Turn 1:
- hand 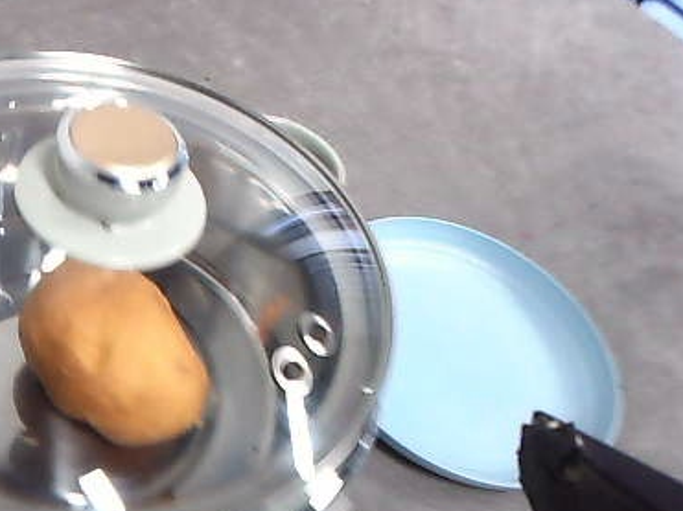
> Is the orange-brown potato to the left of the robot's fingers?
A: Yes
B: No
A
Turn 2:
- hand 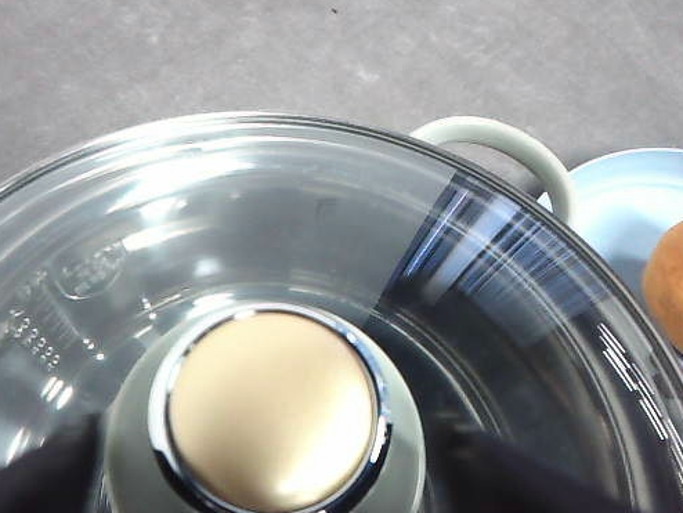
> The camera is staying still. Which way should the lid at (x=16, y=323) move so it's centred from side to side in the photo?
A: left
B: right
B
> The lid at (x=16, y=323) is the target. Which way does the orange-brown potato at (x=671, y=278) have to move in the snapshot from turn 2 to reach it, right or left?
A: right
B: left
B
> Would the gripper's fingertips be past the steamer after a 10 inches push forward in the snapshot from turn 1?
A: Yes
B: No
A
